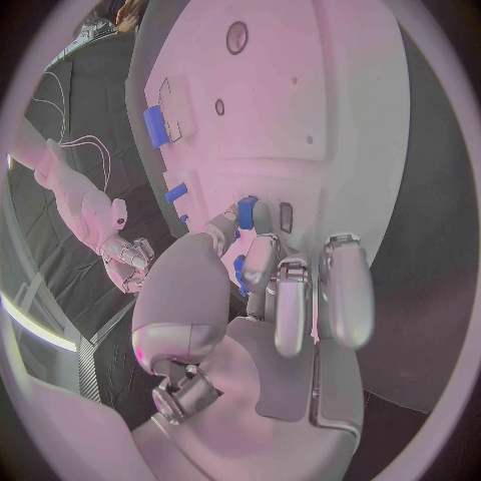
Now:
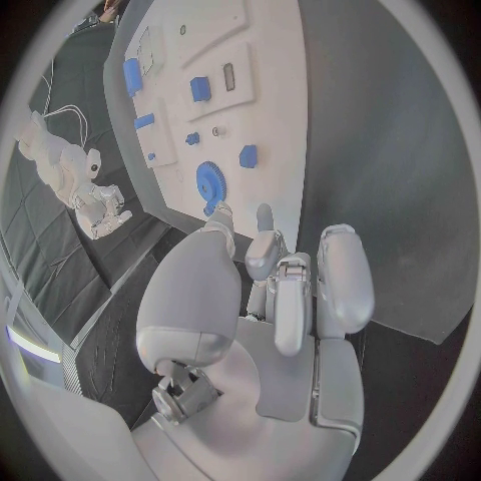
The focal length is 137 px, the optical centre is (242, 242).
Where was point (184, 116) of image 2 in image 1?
[224, 209]
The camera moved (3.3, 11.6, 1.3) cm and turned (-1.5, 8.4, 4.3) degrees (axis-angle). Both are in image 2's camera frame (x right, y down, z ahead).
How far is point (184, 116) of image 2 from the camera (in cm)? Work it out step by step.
Match in image 1: (224, 209)
Lens distortion: too large to triangulate
Depth by eye ≈ 16.5 cm
